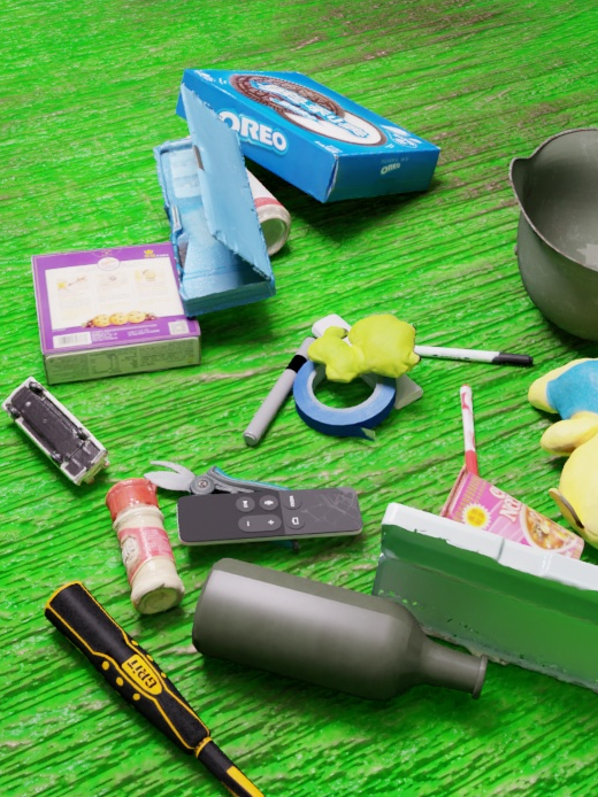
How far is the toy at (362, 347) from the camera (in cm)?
95.5
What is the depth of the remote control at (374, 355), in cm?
100.5
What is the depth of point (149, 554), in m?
0.796
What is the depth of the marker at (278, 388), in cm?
96.6
